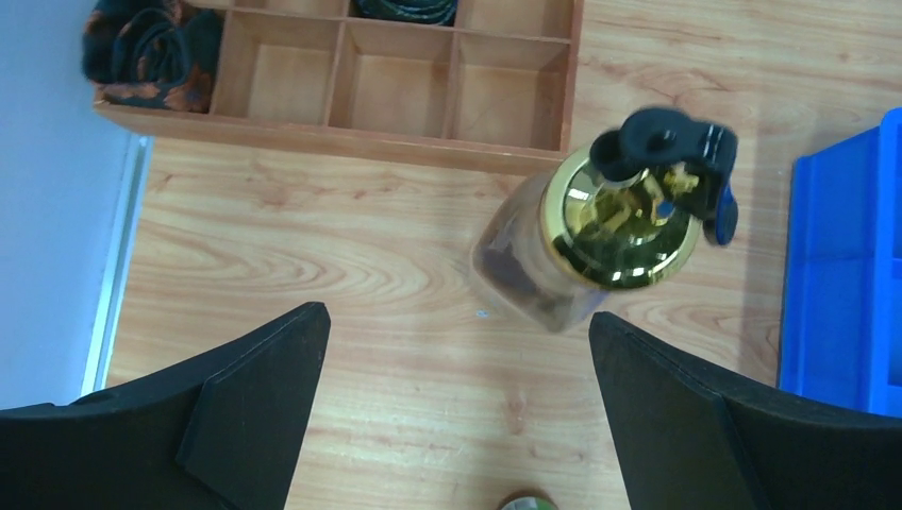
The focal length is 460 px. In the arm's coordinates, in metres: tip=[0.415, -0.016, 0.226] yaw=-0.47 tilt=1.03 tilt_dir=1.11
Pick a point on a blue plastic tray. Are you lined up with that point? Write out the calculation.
Blue plastic tray: pixel (840, 350)
Going straight down, the gripper lands at: (464, 325)
Gap right in the picture ≈ 0.242 m
Gap up in the picture ≈ -0.013 m
Picture right, in the arm's axes = (cos(yaw), sin(yaw)) = (cos(-0.47), sin(-0.47)) = (0.892, -0.453)
Picture up, in the arm's axes = (-sin(yaw), cos(yaw)) = (0.453, 0.892)
Move = gap right × picture right + gap up × picture up = 0.242 × (0.892, -0.453) + (-0.013) × (0.453, 0.892) = (0.210, -0.121) m
New position = tip + move = (0.415, -0.016) + (0.210, -0.121) = (0.625, -0.137) m
Distance to move = √(0.210² + (-0.121)²) = 0.242 m
Lined up (within 0.02 m)? 0.242 ≥ 0.02, so no
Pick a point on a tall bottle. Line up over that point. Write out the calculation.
Tall bottle: pixel (593, 231)
Going straight down, the gripper lands at: (464, 325)
Gap right in the picture ≈ 0.030 m
Gap up in the picture ≈ 0.018 m
Picture right, in the arm's axes = (cos(yaw), sin(yaw)) = (cos(-0.47), sin(-0.47)) = (0.892, -0.453)
Picture up, in the arm's axes = (-sin(yaw), cos(yaw)) = (0.453, 0.892)
Move = gap right × picture right + gap up × picture up = 0.030 × (0.892, -0.453) + 0.018 × (0.453, 0.892) = (0.035, 0.002) m
New position = tip + move = (0.415, -0.016) + (0.035, 0.002) = (0.450, -0.014) m
Distance to move = √(0.035² + 0.002²) = 0.035 m
Lined up already (within 0.02 m)? 0.035 ≥ 0.02, so no
